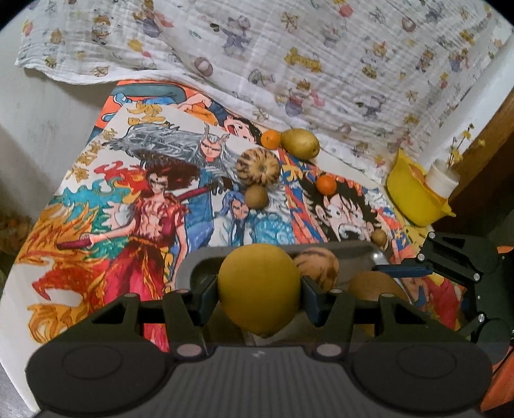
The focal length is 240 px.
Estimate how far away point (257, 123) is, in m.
0.408
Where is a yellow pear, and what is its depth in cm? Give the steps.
Position in the image: (259, 286)
Edges: (218, 289), (300, 291)
Apparent span = sqrt((300 - 218)^2 + (291 - 289)^2) = 82 px
Actual span: about 4.8 cm
Distance = focal length * actual span / apparent span = 240 * 4.8 / 82 = 14.0 cm
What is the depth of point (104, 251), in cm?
15.4
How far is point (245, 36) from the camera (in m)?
0.293
